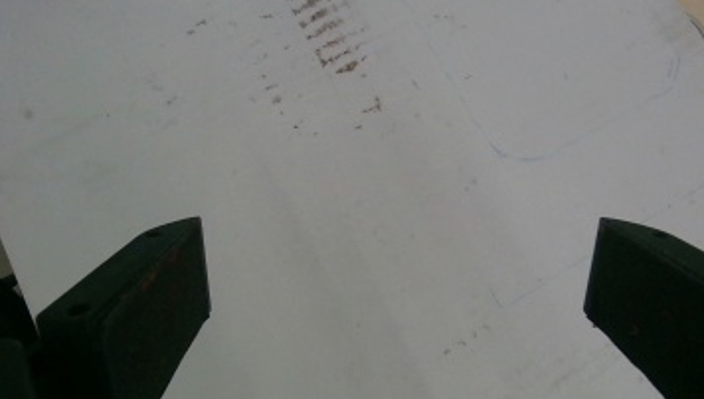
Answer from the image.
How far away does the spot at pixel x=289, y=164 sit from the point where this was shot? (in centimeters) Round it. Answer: The depth is 28 cm.
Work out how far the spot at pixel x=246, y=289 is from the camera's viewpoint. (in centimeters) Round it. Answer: Close to 26 cm.
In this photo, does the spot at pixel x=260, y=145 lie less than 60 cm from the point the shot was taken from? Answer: Yes.
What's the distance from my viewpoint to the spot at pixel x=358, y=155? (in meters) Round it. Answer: I'd say 0.28 m.
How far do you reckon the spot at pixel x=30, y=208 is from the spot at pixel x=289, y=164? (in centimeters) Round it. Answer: I get 16 cm.
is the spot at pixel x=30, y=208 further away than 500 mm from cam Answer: No.
